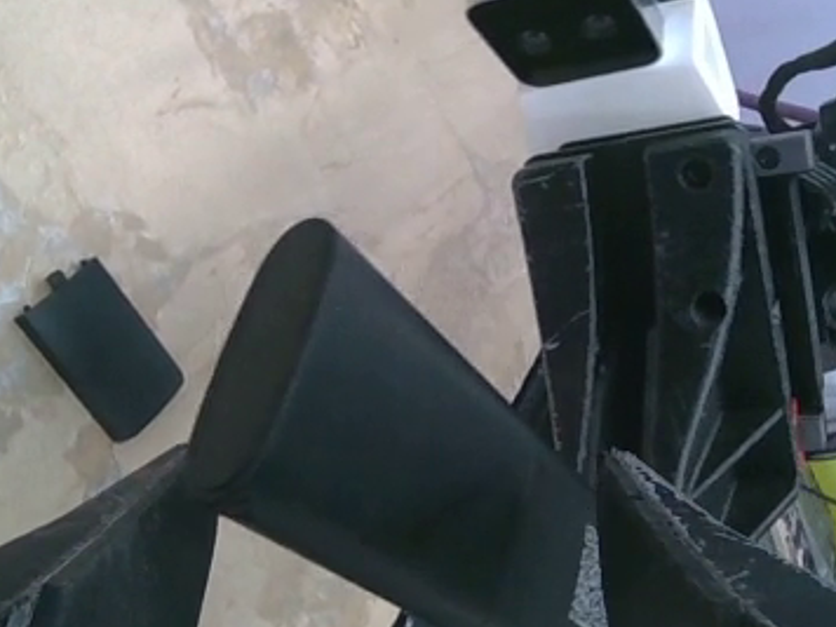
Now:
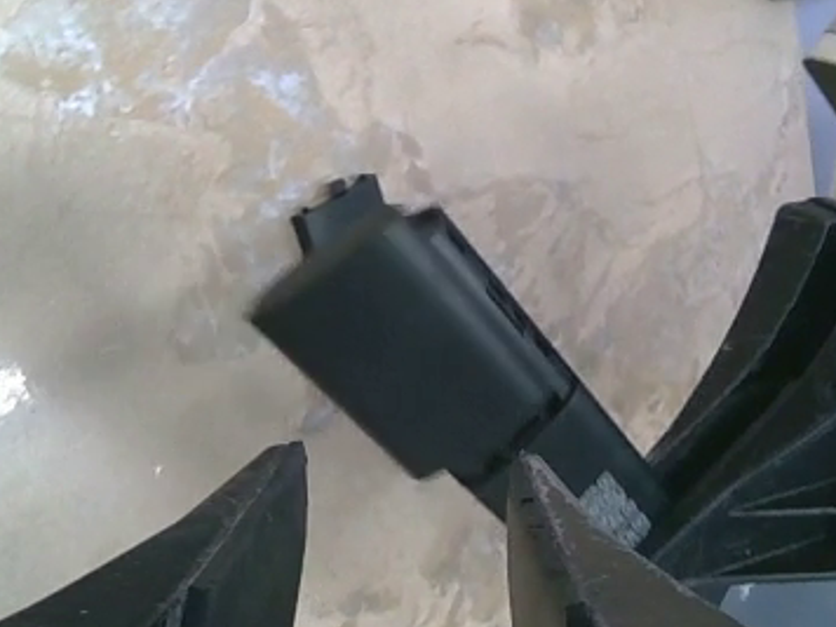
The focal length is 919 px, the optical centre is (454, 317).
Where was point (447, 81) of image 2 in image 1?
[157, 152]
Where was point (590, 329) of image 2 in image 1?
hidden
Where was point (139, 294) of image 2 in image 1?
out of view
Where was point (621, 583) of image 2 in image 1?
on the gripper
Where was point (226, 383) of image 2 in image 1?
out of view
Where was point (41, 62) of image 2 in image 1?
out of view
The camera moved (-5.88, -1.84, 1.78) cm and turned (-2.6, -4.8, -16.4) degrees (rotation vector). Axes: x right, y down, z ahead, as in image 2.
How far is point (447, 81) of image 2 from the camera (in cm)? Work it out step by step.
Match in image 1: (157, 152)
Lens distortion: small
Without the rotation = (157, 152) rotated by (2.6, 4.8, 16.4) degrees = (300, 47)
Shift in x = 300 - 447 = -147 px
Pixels from centre = 300 - 454 = -154 px
Depth = (focal length * move right - pixels from centre * move ahead) / shift = (919 * (-5.88) - (-154) * 1.78) / (-147) = (-5403.72 - (-274.12)) / (-147) = -5129.6 / (-147) = 34.9 cm
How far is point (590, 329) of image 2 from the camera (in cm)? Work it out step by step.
Match in image 1: hidden, so can't triangulate
Estimated depth ≈ 44.1 cm
